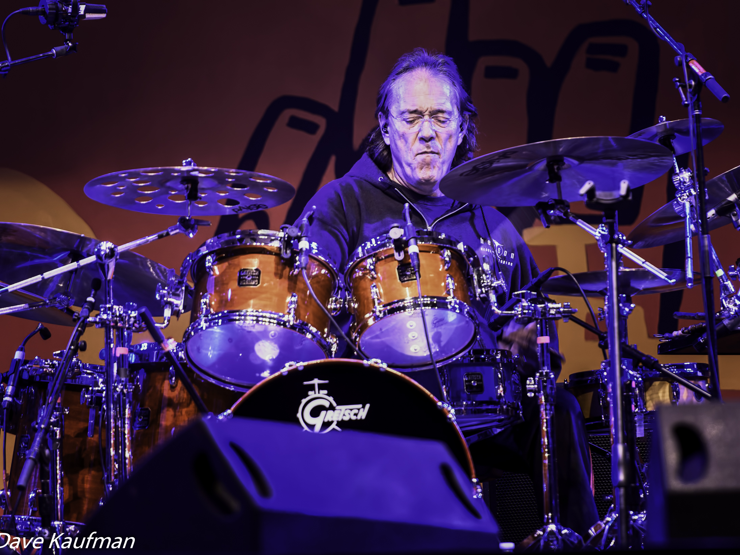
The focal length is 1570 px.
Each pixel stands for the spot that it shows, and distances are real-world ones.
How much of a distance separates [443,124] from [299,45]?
7.09 ft

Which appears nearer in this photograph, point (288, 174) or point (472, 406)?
point (472, 406)

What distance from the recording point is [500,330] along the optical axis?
6705 millimetres

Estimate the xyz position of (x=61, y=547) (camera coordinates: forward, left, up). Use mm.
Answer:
(4655, 915, -801)

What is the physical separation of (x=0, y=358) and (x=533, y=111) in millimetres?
3587

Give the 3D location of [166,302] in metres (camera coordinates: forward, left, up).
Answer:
(6.06, 0.79, -0.10)

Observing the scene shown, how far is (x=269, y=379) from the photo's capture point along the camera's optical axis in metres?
5.07

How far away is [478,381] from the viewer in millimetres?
5749

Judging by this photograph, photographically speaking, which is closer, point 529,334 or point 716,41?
point 529,334

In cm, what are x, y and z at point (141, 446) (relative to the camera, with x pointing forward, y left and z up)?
(638, 93, -69)

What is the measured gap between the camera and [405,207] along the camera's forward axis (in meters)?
6.26

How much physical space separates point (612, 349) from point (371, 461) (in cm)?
196

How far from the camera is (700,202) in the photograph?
4.74 metres

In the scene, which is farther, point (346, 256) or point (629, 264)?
point (629, 264)

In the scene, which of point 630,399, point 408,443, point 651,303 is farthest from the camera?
point 651,303

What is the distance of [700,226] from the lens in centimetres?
471

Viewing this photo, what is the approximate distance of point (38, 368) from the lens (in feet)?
22.8

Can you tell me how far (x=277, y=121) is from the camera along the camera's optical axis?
980 cm

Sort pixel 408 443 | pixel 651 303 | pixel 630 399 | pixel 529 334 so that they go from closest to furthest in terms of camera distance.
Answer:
pixel 408 443 → pixel 630 399 → pixel 529 334 → pixel 651 303

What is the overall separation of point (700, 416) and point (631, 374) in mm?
3618

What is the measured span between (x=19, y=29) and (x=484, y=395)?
530cm

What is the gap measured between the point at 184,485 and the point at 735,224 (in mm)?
5345

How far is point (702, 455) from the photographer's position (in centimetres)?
201
